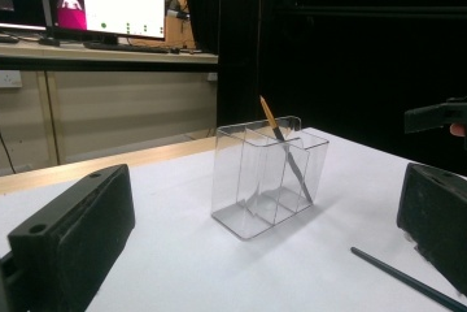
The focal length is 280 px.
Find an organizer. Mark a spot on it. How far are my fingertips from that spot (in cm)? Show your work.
Where the fingertips would meet: at (261, 174), depth ~ 11.4 cm
Organizer: at (248, 182), depth ~ 25.9 cm
Forward = object depth - fingertip depth = 25.9 - 11.4 = 14.5 cm
Right of the fingertips ~ 0.0 cm
Down from the fingertips ~ 1.7 cm
Straight-line distance = sqrt(forward**2 + right**2 + down**2) = sqrt(14.5**2 + 0.0**2 + 1.7**2) = 14.6 cm
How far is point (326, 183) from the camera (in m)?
0.42
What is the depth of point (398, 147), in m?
1.15
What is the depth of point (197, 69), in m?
1.28
